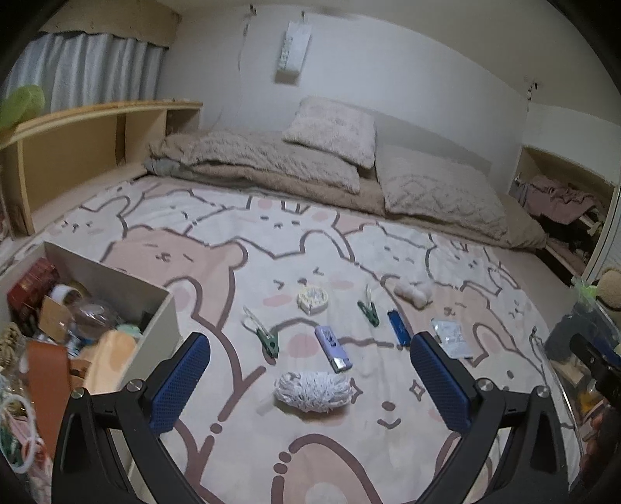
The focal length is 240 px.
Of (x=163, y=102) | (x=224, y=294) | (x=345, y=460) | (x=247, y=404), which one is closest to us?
(x=345, y=460)

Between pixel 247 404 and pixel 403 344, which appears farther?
pixel 403 344

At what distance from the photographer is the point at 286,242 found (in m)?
0.550

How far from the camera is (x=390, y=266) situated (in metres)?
0.549

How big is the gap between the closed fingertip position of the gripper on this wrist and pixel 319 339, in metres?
0.212

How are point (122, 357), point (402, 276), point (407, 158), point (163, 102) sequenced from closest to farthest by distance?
1. point (122, 357)
2. point (402, 276)
3. point (163, 102)
4. point (407, 158)

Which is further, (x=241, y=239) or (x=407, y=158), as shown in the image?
(x=407, y=158)

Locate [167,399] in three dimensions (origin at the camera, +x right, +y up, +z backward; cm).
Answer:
(-5.1, -4.8, -6.5)

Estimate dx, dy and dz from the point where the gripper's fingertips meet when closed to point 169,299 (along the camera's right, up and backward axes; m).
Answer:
(-0.129, 0.004, -0.065)

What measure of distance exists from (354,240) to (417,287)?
0.230 m

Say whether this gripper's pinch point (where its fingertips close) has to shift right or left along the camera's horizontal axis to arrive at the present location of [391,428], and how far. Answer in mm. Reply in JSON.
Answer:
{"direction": "right", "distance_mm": 100}

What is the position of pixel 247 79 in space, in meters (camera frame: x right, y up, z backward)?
(-0.314, 0.962, -0.920)

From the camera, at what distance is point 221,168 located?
752 mm

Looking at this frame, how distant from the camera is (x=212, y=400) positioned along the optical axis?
0.224 m

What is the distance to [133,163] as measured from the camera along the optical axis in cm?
81.3

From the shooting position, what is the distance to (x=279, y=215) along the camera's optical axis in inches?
26.20

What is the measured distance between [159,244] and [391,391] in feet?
1.674

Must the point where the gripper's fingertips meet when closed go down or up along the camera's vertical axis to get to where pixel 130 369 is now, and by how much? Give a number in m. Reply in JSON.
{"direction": "down", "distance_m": 0.042}

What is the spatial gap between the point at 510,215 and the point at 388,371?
1.197 m

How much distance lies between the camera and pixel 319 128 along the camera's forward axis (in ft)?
2.799

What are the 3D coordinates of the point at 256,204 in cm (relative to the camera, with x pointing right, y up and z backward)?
(-15.7, 19.0, -69.8)

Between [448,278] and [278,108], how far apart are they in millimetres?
1089

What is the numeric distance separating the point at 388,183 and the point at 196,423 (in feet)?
3.134

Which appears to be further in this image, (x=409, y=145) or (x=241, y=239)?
(x=409, y=145)

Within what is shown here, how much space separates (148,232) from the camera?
46.2 cm

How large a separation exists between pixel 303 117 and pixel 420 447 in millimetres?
1088

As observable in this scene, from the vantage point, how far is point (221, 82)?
3.023 feet
